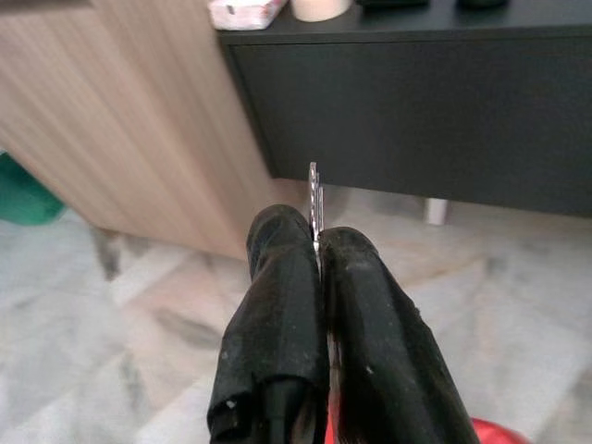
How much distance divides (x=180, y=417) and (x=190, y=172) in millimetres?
530

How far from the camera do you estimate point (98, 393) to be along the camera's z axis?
870mm

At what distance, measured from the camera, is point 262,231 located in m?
0.09

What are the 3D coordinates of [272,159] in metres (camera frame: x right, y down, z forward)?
(-0.051, -0.126, 0.815)

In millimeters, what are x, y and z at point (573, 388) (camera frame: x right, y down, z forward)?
(507, 311, 687)

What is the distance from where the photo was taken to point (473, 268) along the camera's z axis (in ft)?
2.78

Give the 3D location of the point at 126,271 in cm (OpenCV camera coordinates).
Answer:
(-48.3, 15.3, 106.8)

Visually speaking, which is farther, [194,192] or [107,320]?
[107,320]

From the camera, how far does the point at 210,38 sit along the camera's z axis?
604 mm

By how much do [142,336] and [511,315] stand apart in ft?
2.79

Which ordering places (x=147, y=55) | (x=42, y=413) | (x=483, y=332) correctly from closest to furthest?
(x=147, y=55), (x=483, y=332), (x=42, y=413)

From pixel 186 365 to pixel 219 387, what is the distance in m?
0.89

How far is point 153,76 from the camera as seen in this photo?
51.8 cm

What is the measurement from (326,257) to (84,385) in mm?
1033

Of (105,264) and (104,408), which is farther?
(105,264)

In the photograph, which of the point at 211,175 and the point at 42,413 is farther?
the point at 42,413

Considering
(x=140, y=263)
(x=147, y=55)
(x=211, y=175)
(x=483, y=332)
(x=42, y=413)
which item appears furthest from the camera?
(x=140, y=263)

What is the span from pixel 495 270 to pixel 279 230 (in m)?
0.88

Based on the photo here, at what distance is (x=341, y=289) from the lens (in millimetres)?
67

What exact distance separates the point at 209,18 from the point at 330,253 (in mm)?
623

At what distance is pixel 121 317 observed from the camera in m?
0.97

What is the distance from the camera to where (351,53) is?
54.7 centimetres

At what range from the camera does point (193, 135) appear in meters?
0.61
